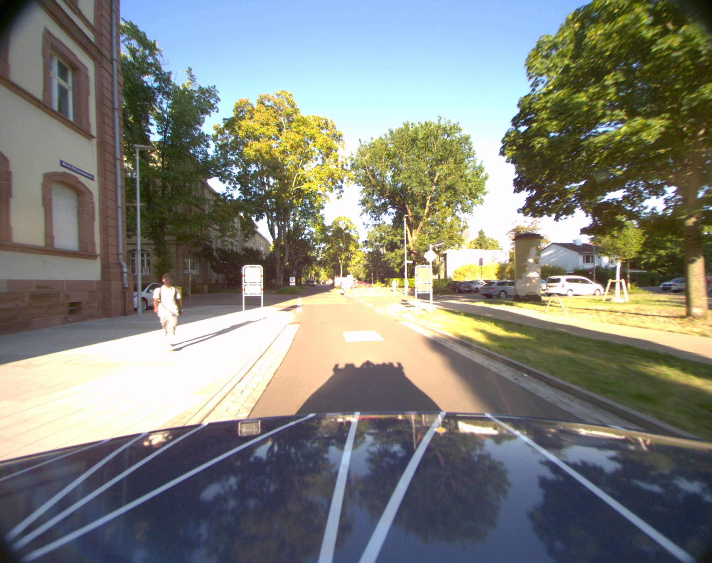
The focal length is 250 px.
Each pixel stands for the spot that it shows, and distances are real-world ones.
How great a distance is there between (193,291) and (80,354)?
2878 cm

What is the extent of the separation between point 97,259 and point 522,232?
72.7m

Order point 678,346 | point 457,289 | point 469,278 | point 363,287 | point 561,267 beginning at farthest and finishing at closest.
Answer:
point 561,267, point 469,278, point 363,287, point 457,289, point 678,346

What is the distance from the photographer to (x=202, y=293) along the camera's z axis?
1248 inches

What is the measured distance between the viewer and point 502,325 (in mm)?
8561

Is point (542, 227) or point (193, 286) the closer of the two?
point (193, 286)

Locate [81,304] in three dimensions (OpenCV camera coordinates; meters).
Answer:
(-9.51, 0.81, 8.85)

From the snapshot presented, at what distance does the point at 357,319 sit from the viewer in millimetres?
11713

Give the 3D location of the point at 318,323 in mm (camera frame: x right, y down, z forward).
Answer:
(-1533, 1746, 10524)

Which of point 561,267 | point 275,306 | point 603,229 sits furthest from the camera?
point 561,267

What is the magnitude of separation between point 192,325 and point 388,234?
35.7 meters

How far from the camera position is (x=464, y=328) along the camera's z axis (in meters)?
8.38

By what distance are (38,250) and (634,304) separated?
25.7 metres

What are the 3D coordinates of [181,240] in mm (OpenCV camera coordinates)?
(-17538, -4105, 25649)

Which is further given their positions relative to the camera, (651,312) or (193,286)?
(193,286)

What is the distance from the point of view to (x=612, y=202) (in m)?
9.71

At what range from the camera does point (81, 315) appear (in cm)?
886

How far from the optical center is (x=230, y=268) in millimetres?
32559

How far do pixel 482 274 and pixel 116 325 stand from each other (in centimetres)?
3826

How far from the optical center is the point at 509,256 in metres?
41.1

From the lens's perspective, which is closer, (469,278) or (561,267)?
(469,278)

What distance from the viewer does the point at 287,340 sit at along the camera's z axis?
755cm

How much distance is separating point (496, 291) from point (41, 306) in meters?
23.9
